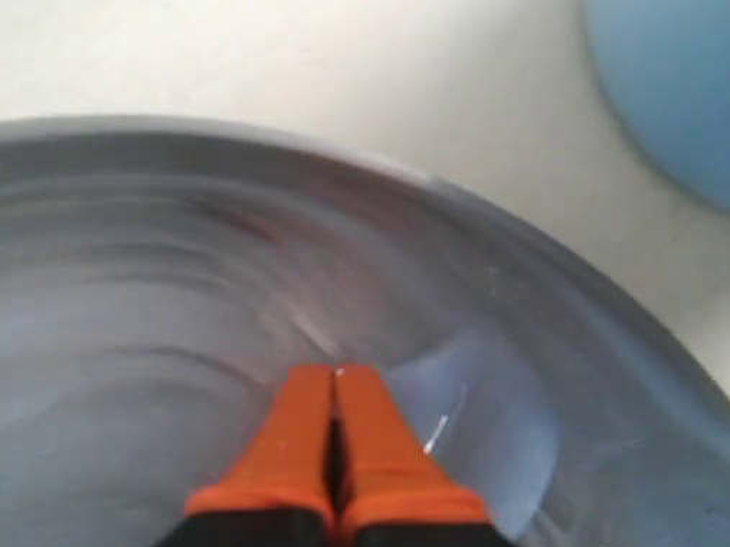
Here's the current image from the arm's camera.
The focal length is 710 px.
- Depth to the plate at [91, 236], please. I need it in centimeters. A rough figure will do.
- approx. 12 cm
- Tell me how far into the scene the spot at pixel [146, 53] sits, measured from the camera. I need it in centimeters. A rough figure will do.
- approx. 12 cm
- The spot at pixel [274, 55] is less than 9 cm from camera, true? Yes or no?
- no
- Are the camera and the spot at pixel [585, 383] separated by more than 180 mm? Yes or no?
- no
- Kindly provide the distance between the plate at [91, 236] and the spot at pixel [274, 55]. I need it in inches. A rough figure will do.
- approx. 2 in
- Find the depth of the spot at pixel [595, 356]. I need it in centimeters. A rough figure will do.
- approx. 13 cm
